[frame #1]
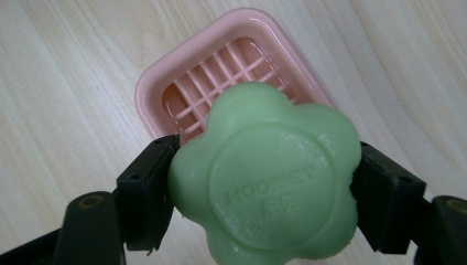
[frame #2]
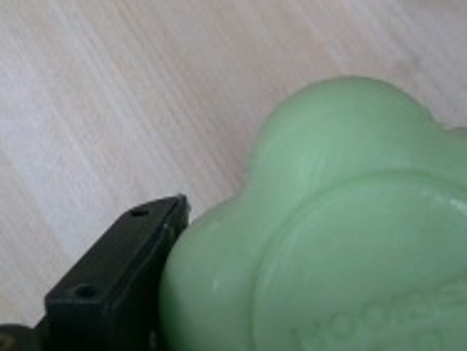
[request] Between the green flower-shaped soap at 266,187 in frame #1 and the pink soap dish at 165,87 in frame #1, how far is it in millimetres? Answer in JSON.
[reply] {"result_mm": 84}
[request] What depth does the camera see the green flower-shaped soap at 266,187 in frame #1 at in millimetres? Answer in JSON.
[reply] {"result_mm": 68}
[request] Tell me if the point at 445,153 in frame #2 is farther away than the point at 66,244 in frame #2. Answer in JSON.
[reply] {"result": false}
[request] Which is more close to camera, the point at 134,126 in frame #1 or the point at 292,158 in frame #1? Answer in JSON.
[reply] {"result": "point at 292,158 in frame #1"}
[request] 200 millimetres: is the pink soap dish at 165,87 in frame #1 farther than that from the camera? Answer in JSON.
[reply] {"result": false}
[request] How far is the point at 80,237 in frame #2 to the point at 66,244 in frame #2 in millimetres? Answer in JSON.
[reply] {"result_mm": 5}
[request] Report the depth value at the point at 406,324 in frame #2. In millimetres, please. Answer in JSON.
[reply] {"result_mm": 65}
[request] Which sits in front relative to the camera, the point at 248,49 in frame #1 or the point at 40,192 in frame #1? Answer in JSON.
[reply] {"result": "point at 248,49 in frame #1"}
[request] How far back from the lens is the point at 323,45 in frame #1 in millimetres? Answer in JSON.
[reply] {"result_mm": 150}
